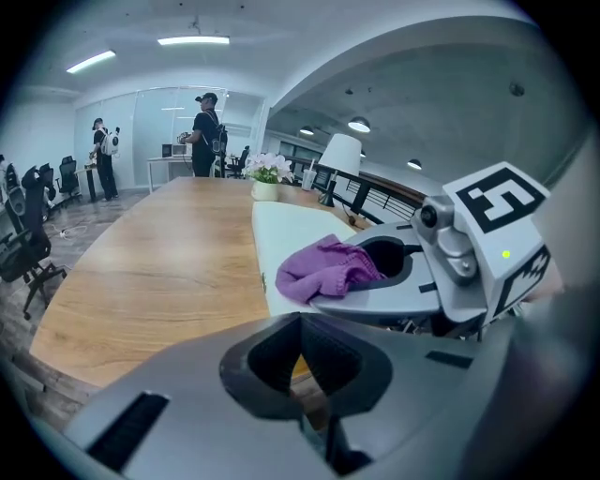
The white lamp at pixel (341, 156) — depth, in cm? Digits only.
59.4
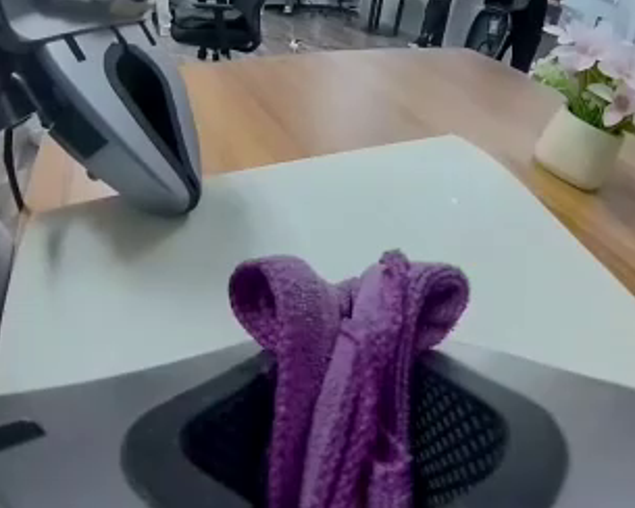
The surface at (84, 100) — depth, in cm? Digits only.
10.7
